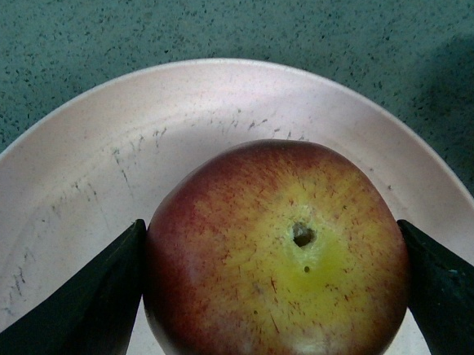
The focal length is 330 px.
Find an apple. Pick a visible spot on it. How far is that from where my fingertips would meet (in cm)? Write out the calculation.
Where the fingertips would meet: at (265, 232), depth ≈ 10.2 cm
Apple: at (276, 252), depth ≈ 7.5 cm
Forward = object depth - fingertip depth = 7.5 - 10.2 = -2.7 cm
Right of the fingertips ≈ 0.0 cm
Down from the fingertips ≈ -0.1 cm
Distance = sqrt(forward^2 + right^2 + down^2) = sqrt((-2.7)^2 + 0.0^2 + (-0.1)^2) = 2.7 cm
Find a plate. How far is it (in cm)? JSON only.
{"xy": [93, 168], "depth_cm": 14.8}
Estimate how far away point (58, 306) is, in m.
0.065
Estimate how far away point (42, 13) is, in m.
0.191
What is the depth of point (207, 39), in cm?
18.7
